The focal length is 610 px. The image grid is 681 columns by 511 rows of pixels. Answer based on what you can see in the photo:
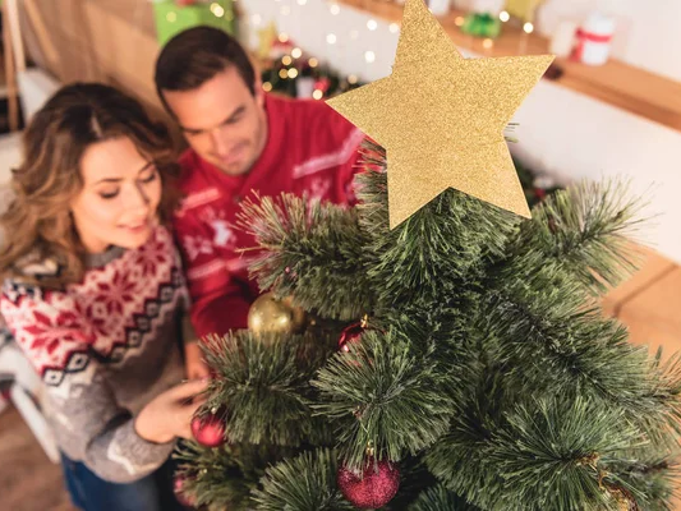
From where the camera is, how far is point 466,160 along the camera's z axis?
472mm

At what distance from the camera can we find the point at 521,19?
134 cm

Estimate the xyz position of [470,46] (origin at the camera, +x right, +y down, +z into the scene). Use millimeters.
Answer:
(267, -429, 1260)

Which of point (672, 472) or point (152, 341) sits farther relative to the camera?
point (152, 341)

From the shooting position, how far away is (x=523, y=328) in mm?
511

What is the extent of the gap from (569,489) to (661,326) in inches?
28.7

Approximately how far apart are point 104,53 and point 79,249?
6.18ft

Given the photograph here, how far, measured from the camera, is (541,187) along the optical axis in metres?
1.35

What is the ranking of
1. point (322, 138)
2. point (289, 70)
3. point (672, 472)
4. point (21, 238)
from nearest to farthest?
1. point (672, 472)
2. point (21, 238)
3. point (322, 138)
4. point (289, 70)

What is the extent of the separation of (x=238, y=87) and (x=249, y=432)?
29.9 inches

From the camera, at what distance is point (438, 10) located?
1374 millimetres

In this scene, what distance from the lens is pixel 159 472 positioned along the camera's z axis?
1.27m

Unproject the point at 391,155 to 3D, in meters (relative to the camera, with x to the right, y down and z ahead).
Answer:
(0.04, -0.08, 0.48)

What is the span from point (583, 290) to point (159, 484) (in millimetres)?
1033

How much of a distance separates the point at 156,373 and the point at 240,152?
18.3 inches

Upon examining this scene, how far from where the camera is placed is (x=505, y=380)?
54cm

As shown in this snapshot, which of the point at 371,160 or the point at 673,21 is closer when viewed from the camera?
the point at 371,160

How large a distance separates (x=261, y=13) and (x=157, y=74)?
40.5 inches

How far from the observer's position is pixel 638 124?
1214 mm

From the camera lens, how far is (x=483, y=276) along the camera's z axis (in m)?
0.53

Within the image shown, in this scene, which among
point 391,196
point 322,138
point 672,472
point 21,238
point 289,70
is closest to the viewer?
point 391,196

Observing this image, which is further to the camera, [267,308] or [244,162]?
[244,162]

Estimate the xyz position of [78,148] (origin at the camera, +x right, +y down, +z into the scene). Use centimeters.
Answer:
(-42, -17, 99)
